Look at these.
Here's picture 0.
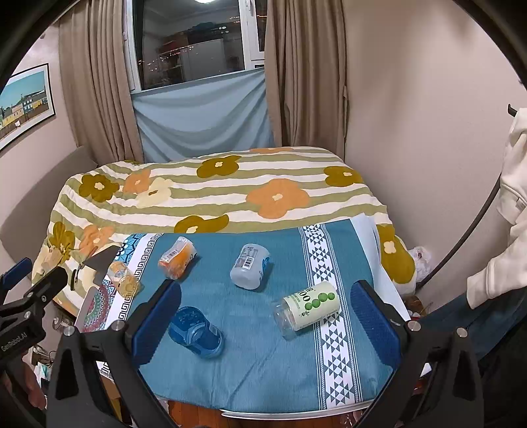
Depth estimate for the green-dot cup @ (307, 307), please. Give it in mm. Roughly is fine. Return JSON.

{"result_mm": 292}

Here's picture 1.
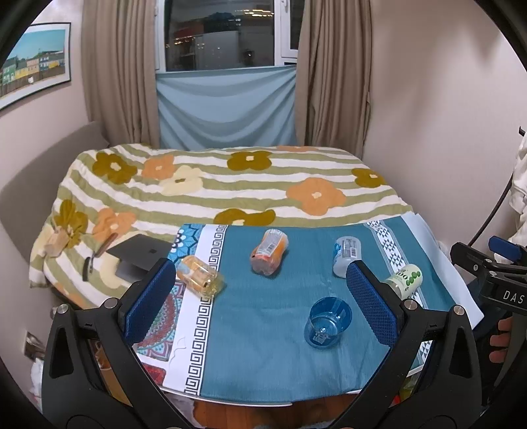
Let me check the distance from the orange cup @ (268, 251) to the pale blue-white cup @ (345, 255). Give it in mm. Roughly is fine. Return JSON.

{"result_mm": 153}

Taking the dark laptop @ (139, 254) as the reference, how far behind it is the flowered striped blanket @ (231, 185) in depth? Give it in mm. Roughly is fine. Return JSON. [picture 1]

{"result_mm": 437}

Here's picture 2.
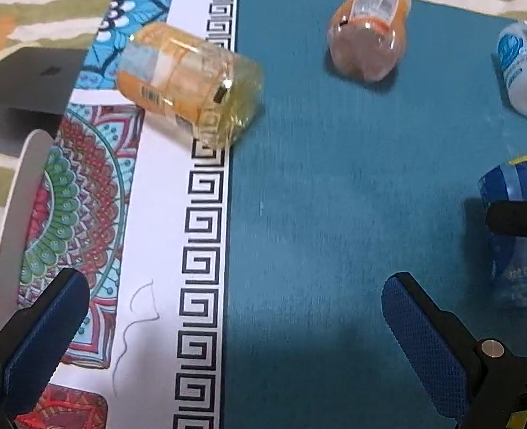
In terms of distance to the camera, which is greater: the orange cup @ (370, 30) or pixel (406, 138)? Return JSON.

{"result": "pixel (406, 138)"}

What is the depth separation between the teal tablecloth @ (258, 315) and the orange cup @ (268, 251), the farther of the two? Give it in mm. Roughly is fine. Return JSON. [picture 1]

{"result_mm": 54}

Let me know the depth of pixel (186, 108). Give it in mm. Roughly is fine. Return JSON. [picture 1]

{"result_mm": 1393}

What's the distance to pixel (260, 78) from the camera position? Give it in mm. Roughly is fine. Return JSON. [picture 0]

{"result_mm": 1214}

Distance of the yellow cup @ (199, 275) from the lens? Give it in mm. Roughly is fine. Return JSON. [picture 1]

{"result_mm": 336}

